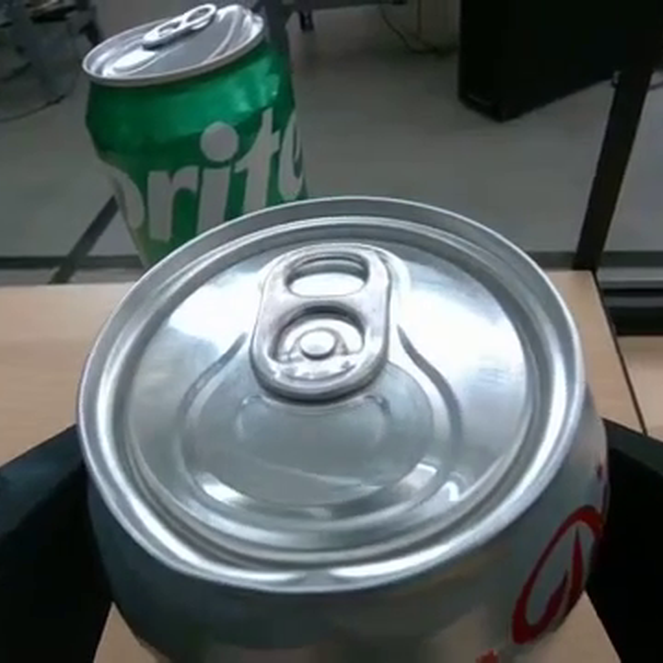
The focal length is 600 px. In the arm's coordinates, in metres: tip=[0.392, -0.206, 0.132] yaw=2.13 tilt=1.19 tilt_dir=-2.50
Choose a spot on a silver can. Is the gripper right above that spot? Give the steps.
Silver can: at (330, 415)
Going straight down, the gripper lands at: (357, 429)
Offset right in the image: about 0.000 m
Offset up in the image: about -0.024 m (as if seen from straight overhead; perspective puts the point's pixel above the landing spot)
Image right, in the arm's axes = (cos(yaw), sin(yaw)) = (cos(2.13), sin(2.13)) = (-0.531, 0.848)
Image up, in the arm's axes = (-sin(yaw), cos(yaw)) = (-0.848, -0.531)
Move = offset right * image right + offset up * image up = 0.000 * (-0.531, 0.848) + (-0.024) * (-0.848, -0.531) = (0.020, 0.013) m
Goal = tip + move = (0.392, -0.206) + (0.020, 0.013) = (0.412, -0.193) m
Length of the move = sqrt(0.020^2 + 0.013^2) = 0.024 m
Lined up (within 0.02 m)? 0.024 >= 0.02, so no
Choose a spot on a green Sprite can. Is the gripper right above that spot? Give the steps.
Green Sprite can: at (201, 129)
Going straight down, the gripper lands at: (357, 429)
Offset right in the image: about -0.034 m
Offset up in the image: about 0.092 m
Image right, in the arm's axes = (cos(yaw), sin(yaw)) = (cos(2.13), sin(2.13)) = (-0.531, 0.848)
Image up, in the arm's axes = (-sin(yaw), cos(yaw)) = (-0.848, -0.531)
Move = offset right * image right + offset up * image up = -0.034 * (-0.531, 0.848) + 0.092 * (-0.848, -0.531) = (-0.060, -0.078) m
Goal = tip + move = (0.392, -0.206) + (-0.060, -0.078) = (0.332, -0.284) m
Length of the move = sqrt((-0.060)^2 + (-0.078)^2) = 0.098 m
Lined up (within 0.02 m)? 0.098 >= 0.02, so no
